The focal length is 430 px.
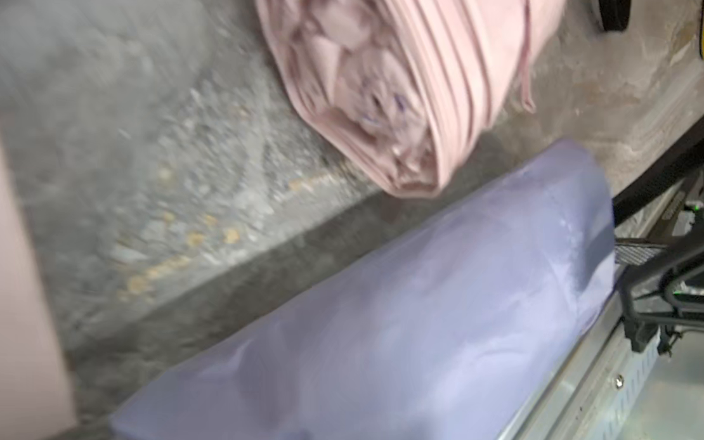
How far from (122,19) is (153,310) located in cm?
5.6

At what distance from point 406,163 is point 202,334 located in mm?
62

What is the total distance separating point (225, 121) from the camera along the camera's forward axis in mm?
104

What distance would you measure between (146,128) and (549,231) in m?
0.118

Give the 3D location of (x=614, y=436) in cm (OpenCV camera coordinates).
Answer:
(19.8, 15.3, 29.4)

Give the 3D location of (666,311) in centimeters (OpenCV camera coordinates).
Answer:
(10.9, 3.0, 13.7)

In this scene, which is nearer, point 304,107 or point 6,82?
point 6,82

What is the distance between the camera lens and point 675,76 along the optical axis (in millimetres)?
299

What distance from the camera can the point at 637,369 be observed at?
1.021 ft

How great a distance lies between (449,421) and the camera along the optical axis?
0.104 meters

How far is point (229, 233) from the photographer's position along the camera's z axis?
0.106m

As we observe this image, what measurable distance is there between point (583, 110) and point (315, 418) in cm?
20.1

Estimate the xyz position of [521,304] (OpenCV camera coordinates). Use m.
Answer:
(0.052, 0.024, 0.124)

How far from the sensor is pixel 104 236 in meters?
0.091

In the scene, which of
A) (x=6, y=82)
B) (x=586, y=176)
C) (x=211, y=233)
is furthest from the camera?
(x=586, y=176)

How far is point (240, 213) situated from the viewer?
0.353 feet

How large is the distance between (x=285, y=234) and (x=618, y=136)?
8.87 inches

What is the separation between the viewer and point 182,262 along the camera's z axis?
10.0 centimetres

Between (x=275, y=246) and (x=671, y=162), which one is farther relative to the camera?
(x=671, y=162)

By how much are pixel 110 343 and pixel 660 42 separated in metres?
0.341

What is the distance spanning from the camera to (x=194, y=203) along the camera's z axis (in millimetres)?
101

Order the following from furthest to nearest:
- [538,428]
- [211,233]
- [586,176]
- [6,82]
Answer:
[538,428]
[586,176]
[211,233]
[6,82]
